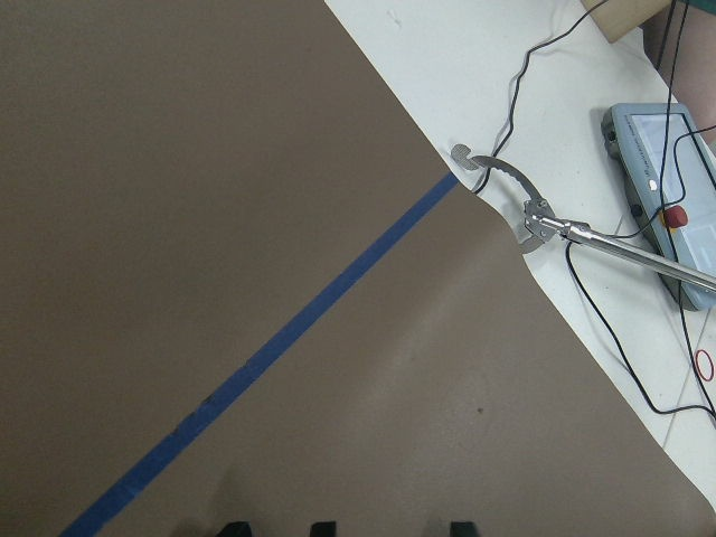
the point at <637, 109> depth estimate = 72 centimetres
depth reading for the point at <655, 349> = 63 centimetres
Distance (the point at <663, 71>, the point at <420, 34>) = 58 centimetres
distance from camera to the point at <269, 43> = 33 centimetres
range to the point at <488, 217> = 38 centimetres
